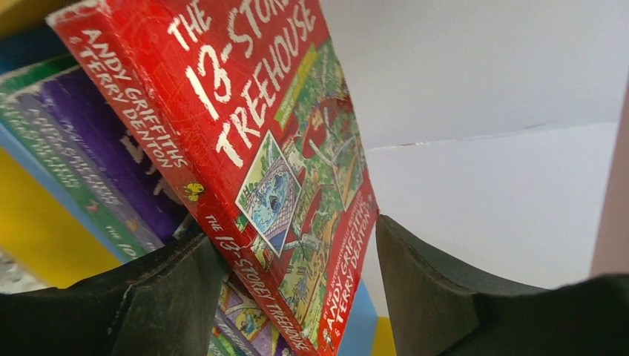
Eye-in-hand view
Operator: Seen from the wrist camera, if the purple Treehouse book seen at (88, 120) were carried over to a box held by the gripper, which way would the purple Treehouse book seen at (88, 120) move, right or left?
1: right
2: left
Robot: 1
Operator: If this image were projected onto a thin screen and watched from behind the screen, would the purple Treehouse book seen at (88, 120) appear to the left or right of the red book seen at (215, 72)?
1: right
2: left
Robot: 1
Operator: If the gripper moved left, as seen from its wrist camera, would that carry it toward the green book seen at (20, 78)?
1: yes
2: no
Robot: 1
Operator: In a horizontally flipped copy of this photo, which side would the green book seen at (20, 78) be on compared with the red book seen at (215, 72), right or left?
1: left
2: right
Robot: 2
